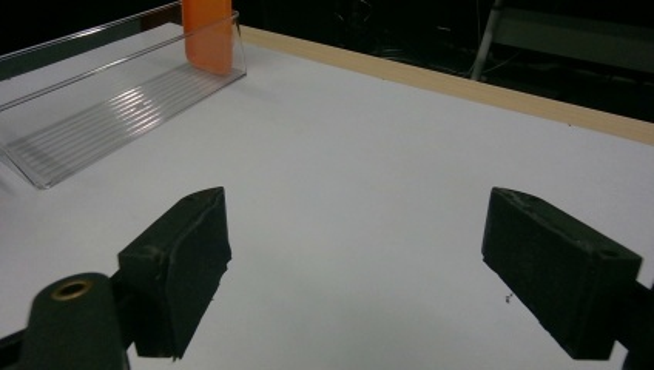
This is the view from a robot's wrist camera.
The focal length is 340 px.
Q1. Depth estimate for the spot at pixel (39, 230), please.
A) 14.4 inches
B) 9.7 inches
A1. B

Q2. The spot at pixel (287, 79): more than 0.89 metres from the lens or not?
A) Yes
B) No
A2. B

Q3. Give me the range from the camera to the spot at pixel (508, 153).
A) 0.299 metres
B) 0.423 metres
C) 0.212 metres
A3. A

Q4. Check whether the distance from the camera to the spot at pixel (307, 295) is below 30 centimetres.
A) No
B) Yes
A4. B

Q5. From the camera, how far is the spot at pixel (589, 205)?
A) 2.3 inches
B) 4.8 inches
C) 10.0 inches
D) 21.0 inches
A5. C

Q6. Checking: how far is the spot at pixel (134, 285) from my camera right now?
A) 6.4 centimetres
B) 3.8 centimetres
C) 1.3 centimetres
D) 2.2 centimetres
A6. A

